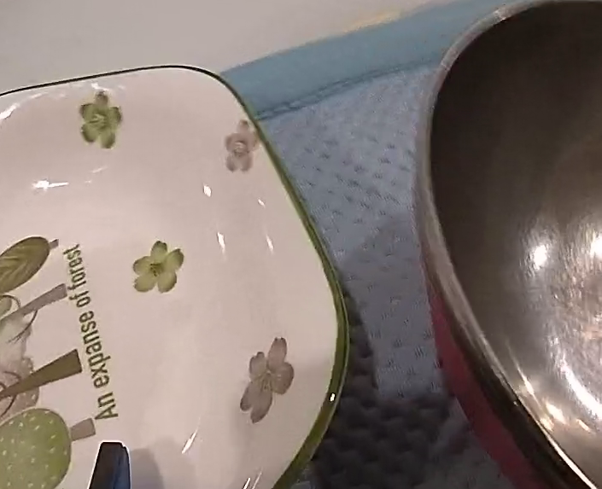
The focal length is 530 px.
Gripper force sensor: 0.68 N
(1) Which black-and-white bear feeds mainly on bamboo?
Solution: The giant panda
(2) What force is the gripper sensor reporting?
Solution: The gripper force sensor reports 0.68 N.
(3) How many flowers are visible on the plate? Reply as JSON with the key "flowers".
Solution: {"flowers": 4}
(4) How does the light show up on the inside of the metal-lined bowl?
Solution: It shows up as bright, shiny reflections on the metal.
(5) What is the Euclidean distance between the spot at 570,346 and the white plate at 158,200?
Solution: Approximately 104 millimeters.
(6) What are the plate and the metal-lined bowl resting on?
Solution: A bluish textured cloth or mat
